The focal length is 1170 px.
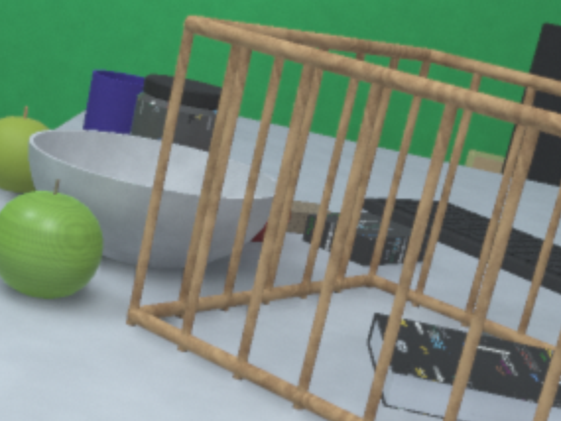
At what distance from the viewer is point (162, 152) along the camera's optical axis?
0.714m

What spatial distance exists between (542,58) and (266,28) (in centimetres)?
167.2

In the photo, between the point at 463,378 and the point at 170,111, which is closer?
the point at 463,378

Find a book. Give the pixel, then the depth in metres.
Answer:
(514, 390), 0.709 metres

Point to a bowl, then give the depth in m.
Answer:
(132, 199), 0.809 m

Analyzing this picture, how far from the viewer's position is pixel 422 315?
916 millimetres

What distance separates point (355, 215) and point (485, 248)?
10.1cm

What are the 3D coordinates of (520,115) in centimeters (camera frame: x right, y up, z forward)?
(11.5, 4.5, 57.3)

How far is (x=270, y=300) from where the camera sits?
849 millimetres

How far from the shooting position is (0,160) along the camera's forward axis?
3.206ft

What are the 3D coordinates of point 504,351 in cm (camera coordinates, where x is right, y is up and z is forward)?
(14.9, -9.4, 78.7)

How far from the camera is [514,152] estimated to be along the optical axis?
88.3 cm

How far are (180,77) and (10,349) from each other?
0.190 meters

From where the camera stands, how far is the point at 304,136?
2.703 ft

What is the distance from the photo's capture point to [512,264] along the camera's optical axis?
113.2 centimetres

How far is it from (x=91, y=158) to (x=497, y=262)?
473 mm

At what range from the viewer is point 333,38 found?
2.670 feet
